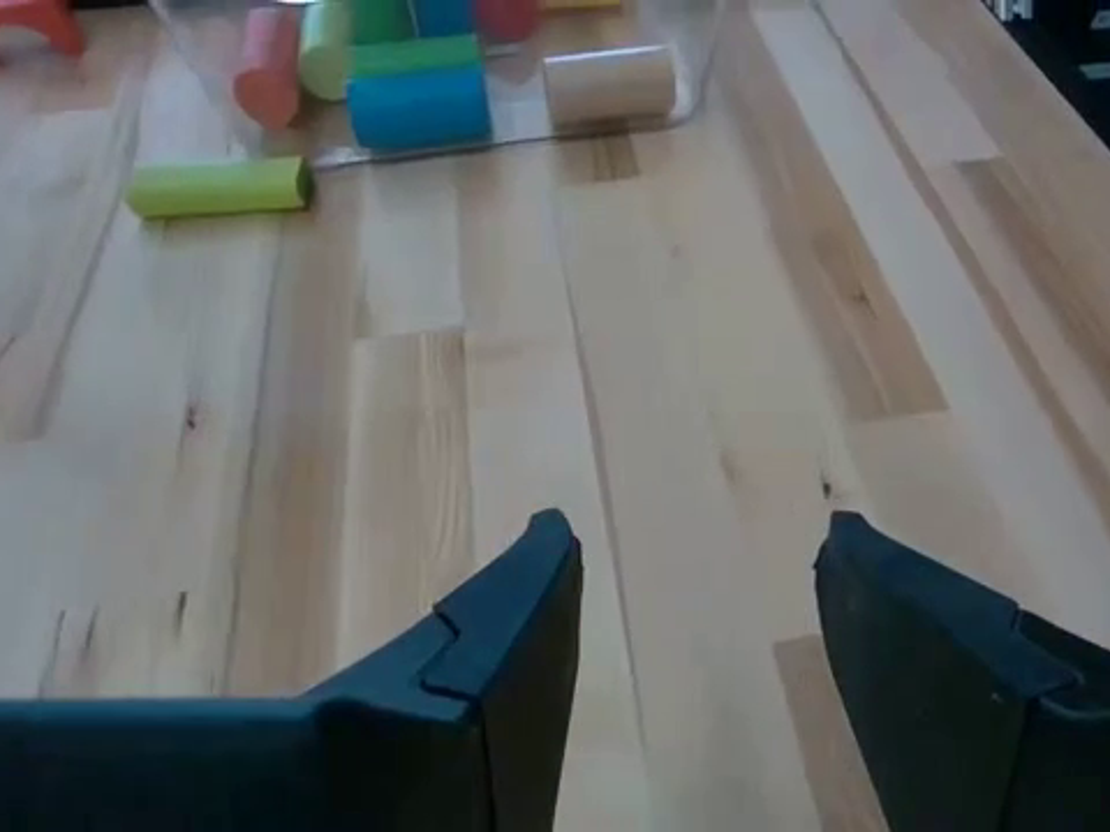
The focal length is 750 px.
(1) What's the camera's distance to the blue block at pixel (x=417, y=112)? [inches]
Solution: 13.8
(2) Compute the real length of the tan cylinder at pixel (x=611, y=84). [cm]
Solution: 6.4
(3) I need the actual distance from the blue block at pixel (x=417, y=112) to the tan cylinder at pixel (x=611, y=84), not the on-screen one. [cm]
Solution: 9.4
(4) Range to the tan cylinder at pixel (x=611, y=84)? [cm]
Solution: 36.4
